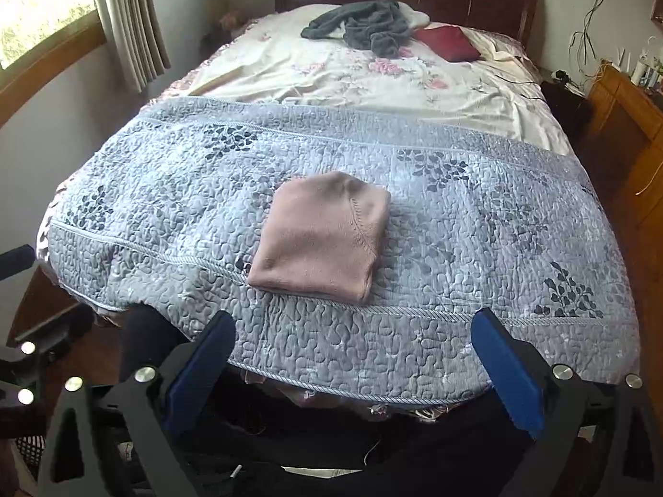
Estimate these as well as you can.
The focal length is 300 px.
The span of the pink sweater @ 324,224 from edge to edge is 22.4 cm.
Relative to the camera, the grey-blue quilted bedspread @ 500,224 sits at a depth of 61.4 cm.
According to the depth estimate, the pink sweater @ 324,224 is 54.8 cm from the camera.
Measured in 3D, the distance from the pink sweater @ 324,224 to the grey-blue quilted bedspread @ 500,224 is 39.6 cm.
